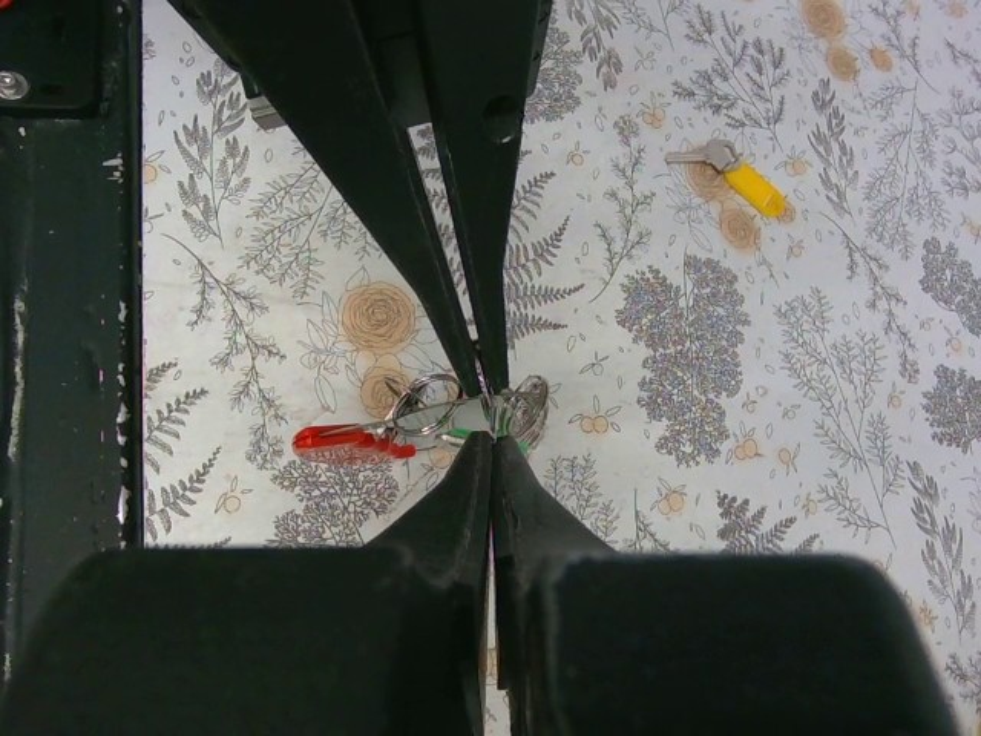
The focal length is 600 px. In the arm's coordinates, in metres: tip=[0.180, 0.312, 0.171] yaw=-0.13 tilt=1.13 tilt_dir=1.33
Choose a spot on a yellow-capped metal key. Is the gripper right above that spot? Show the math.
Yellow-capped metal key: at (721, 154)
Spot straight below the gripper: (422, 487)
Error right in the image ≈ 0.188 m
Error up in the image ≈ 0.214 m
Image right, in the arm's axes = (cos(yaw), sin(yaw)) = (cos(-0.13), sin(-0.13)) = (0.992, -0.130)
Image up, in the arm's axes = (-sin(yaw), cos(yaw)) = (0.130, 0.992)
Move = error right × image right + error up × image up = 0.188 × (0.992, -0.130) + 0.214 × (0.130, 0.992) = (0.214, 0.188) m
Target = tip + move = (0.180, 0.312) + (0.214, 0.188) = (0.394, 0.500) m
Length of the move = √(0.214² + 0.188²) = 0.285 m
Lined up (within 0.02 m)? 0.285 ≥ 0.02, so no
